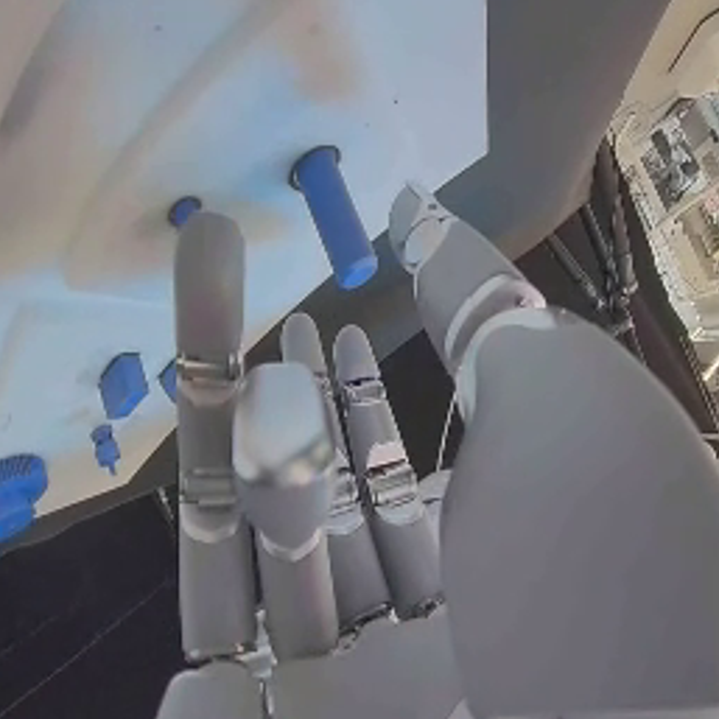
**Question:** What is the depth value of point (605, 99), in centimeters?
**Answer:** About 22.2 cm from the camera.

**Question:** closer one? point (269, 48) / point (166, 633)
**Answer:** Point (269, 48) is closer to the camera.

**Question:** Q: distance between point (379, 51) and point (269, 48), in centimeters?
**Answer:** Looks like 4.0 cm.

